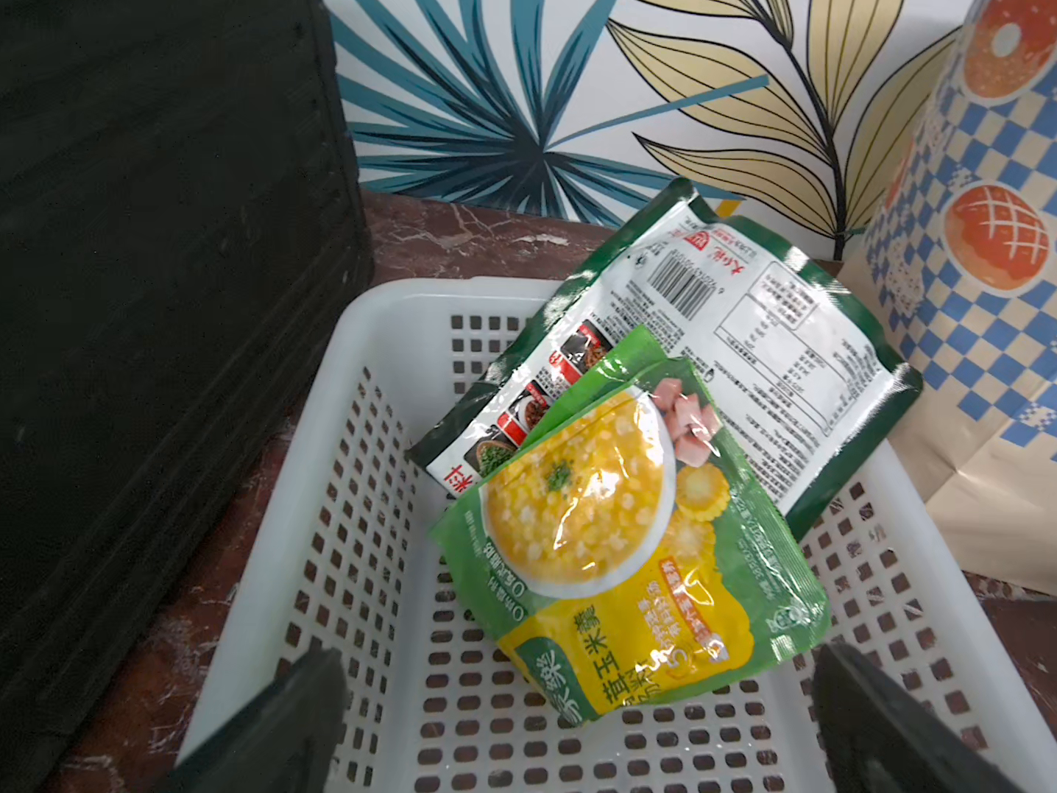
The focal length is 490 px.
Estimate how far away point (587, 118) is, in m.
0.489
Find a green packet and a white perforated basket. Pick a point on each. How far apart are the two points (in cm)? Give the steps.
Green packet: pixel (625, 561), depth ≈ 21.7 cm
White perforated basket: pixel (458, 751), depth ≈ 22.5 cm
Gap in the image plane ≈ 11.3 cm
Depth gap = 22.5 - 21.7 = 0.8 cm
Straight-line distance = sqrt(gap in the image plane^2 + depth gap^2) = sqrt(11.3^2 + 0.8^2) = 11.3 cm
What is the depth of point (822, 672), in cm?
9.3
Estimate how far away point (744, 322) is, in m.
0.225
